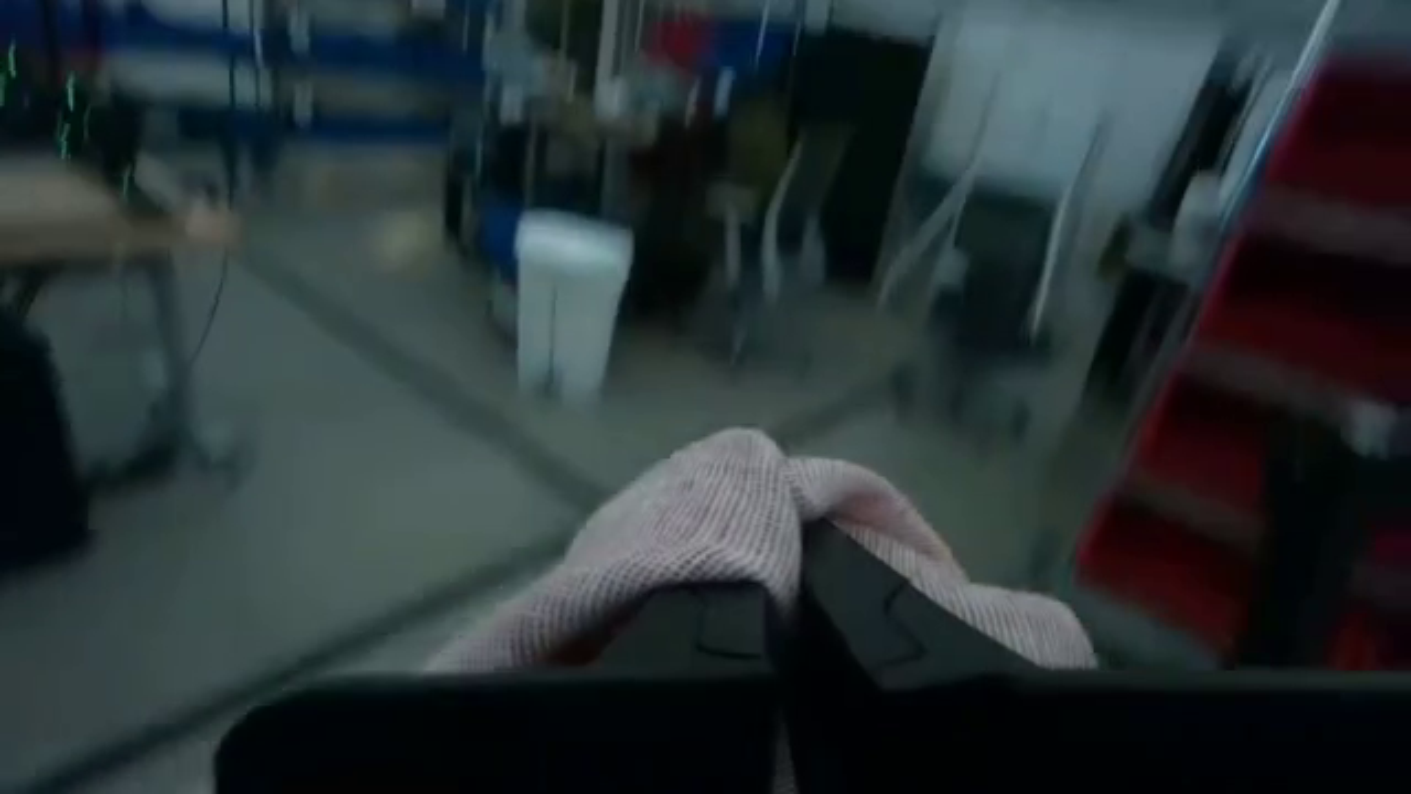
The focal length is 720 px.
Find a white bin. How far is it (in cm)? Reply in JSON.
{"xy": [569, 245], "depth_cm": 270.5}
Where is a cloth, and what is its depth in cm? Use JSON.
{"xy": [702, 521], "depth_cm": 7.9}
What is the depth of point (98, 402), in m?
2.30
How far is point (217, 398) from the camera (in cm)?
247.2
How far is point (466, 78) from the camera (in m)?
4.07
